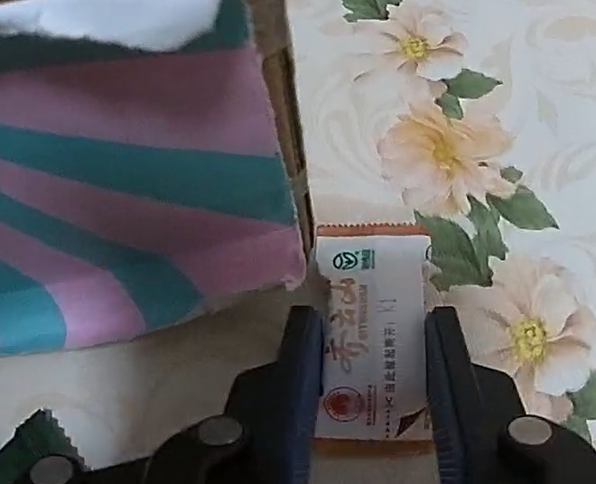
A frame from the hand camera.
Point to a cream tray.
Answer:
no cream tray visible
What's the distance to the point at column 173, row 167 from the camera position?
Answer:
9.2 centimeters
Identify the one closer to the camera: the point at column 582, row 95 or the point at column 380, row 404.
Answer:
the point at column 380, row 404
